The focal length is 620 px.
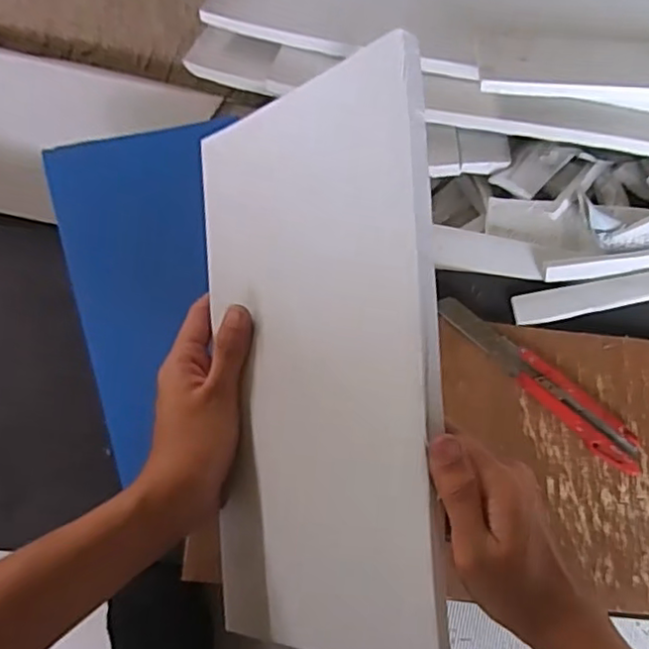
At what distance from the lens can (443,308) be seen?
1.674 feet

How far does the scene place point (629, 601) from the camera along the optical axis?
427 mm

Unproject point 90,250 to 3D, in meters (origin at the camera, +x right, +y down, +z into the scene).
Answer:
(-0.166, -0.047, 0.531)

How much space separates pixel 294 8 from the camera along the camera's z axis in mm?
644

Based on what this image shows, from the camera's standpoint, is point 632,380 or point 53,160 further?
point 53,160

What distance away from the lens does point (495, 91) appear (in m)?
0.540

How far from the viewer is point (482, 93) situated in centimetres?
54.9

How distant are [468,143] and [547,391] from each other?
243 millimetres

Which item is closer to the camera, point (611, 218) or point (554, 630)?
point (554, 630)

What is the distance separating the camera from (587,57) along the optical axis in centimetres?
55.1

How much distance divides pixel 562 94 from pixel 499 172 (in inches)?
3.11

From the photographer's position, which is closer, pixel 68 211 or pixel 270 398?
pixel 270 398

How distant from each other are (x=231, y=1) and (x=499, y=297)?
37.2cm

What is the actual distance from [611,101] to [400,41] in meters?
0.325

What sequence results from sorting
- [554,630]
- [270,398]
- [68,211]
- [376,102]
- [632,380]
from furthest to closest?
[68,211], [632,380], [270,398], [376,102], [554,630]

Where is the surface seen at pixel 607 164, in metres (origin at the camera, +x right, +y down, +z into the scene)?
(0.262, -0.140, 0.554)

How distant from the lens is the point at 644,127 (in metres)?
0.529

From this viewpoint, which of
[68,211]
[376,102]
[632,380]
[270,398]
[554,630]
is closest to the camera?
[554,630]

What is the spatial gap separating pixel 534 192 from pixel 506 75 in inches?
3.81

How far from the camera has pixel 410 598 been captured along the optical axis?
0.843 feet

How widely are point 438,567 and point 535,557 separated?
1.70 inches

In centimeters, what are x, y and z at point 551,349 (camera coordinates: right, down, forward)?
(19.4, 2.3, 49.7)

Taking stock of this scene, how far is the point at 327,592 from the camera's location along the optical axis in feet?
0.964
